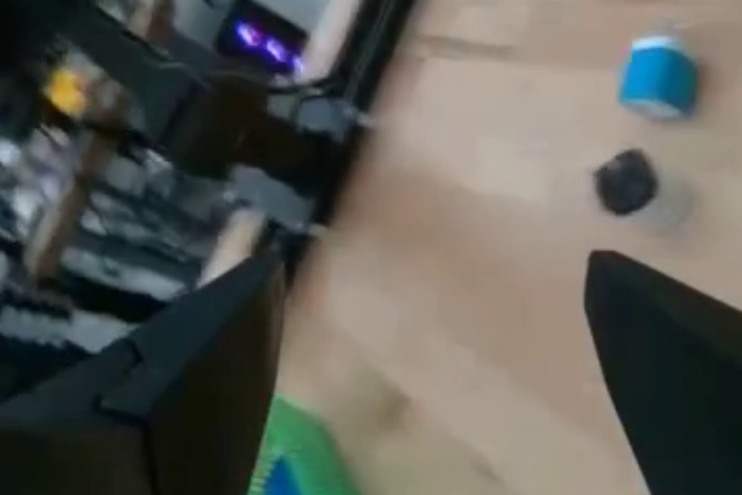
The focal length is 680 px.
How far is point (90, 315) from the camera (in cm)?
187.7
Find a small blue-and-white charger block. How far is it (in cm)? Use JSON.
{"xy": [658, 90], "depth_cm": 34.2}
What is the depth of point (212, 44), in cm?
245.1
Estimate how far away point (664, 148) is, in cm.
35.5
